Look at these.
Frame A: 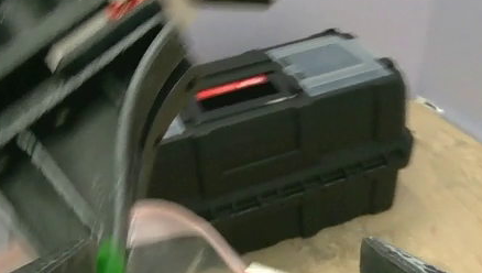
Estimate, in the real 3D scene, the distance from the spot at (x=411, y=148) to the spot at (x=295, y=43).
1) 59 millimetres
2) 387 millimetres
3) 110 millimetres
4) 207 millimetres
4
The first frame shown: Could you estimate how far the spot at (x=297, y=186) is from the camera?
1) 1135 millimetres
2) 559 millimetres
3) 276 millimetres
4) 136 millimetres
2
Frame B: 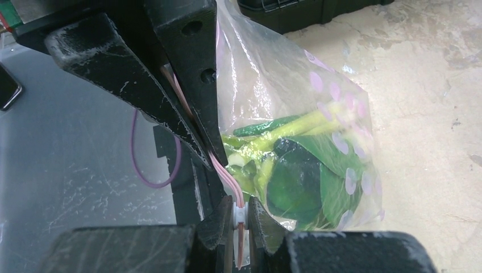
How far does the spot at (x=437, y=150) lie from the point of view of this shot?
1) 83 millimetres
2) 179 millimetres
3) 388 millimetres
3
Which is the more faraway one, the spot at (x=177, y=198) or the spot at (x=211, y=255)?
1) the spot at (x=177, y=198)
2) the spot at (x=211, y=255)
1
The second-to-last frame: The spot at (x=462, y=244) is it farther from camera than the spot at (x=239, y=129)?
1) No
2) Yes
2
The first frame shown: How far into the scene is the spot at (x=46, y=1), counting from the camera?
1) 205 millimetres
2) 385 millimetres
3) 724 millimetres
1
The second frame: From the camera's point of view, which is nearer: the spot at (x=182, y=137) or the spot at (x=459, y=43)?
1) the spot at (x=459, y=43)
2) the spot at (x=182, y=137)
2
